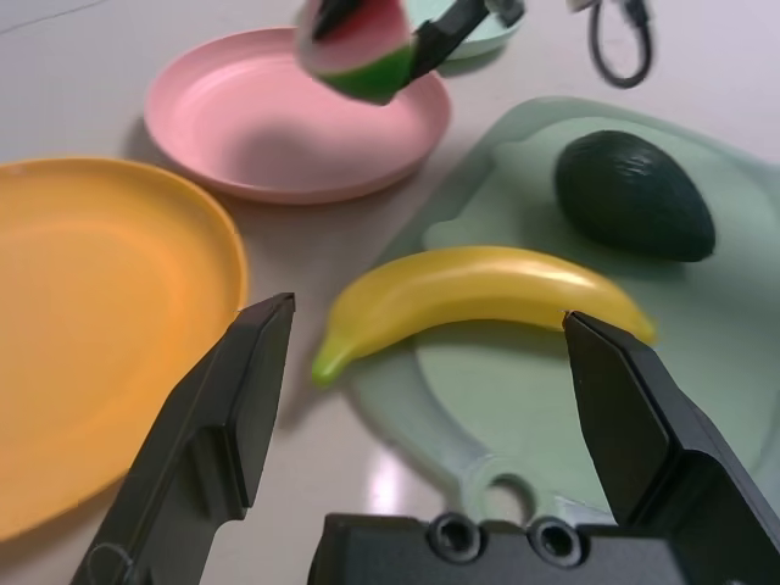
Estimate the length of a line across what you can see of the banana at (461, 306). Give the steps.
Physical span: about 13.9 cm
Edge pixels: (327, 324), (616, 287)
Span in the image = sqrt((616 - 327)^2 + (324 - 287)^2) = 291 px
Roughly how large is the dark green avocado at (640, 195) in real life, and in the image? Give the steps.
Physical span: about 8.2 cm
Edge pixels: (556, 173), (709, 214)
Span in the image = sqrt((709 - 556)^2 + (214 - 173)^2) = 158 px
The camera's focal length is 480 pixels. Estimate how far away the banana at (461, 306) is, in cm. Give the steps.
Depth = focal length * physical span / span in the image = 480 * 13.9 / 291 = 22.9 cm
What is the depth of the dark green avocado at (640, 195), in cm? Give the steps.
Depth = focal length * physical span / span in the image = 480 * 8.2 / 158 = 24.9 cm
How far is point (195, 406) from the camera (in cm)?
8.2
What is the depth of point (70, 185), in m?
0.28
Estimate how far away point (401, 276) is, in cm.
22.2
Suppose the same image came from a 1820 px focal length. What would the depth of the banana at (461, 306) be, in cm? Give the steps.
Depth = focal length * physical span / span in the image = 1820 * 13.9 / 291 = 86.9 cm
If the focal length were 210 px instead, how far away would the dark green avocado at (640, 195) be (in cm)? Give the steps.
Depth = focal length * physical span / span in the image = 210 * 8.2 / 158 = 10.9 cm
